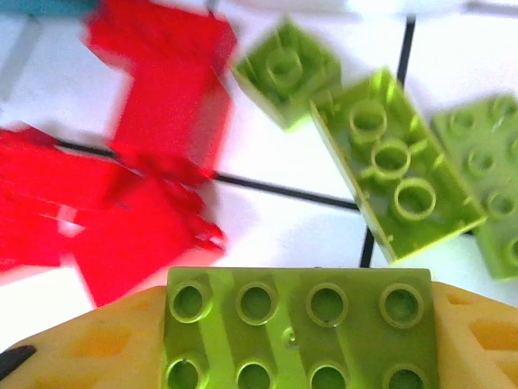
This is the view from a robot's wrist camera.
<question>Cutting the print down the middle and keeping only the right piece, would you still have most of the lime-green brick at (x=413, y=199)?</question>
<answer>Yes</answer>
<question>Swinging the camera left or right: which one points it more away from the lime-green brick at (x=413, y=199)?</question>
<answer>Left</answer>
